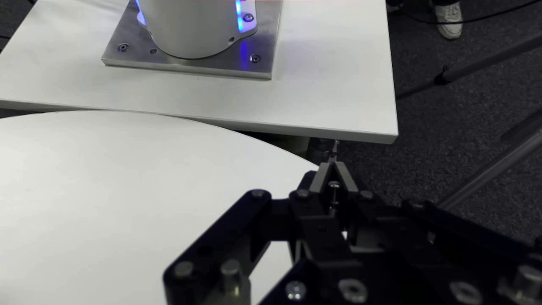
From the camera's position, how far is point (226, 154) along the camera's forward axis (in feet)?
1.189

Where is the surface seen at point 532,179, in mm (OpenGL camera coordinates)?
(1006, -103, -1097)

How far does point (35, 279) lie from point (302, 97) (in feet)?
1.223

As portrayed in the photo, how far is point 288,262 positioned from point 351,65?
0.293m

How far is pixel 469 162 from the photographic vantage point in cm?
113.2

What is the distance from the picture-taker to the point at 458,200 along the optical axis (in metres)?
0.515

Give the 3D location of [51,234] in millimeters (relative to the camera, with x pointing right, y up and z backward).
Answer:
(-240, -92, -324)

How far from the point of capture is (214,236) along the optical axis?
0.332 ft

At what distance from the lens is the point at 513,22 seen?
1.465m

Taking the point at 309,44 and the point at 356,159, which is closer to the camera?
the point at 309,44

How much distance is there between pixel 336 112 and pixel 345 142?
0.825 metres

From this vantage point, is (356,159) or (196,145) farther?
(356,159)

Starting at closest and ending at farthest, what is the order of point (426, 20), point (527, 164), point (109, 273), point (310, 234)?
point (310, 234)
point (109, 273)
point (527, 164)
point (426, 20)

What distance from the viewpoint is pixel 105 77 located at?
424mm

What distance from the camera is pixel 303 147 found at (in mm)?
451

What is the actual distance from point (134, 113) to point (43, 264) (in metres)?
0.200

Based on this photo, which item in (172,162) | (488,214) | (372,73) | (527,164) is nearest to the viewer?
(172,162)

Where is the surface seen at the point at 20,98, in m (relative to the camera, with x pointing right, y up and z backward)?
(-0.348, 0.076, -0.410)

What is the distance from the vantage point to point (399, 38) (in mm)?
1434

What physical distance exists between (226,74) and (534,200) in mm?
1250

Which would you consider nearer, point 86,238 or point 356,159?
point 86,238

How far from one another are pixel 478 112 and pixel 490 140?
13.3cm

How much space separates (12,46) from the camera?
0.454 meters
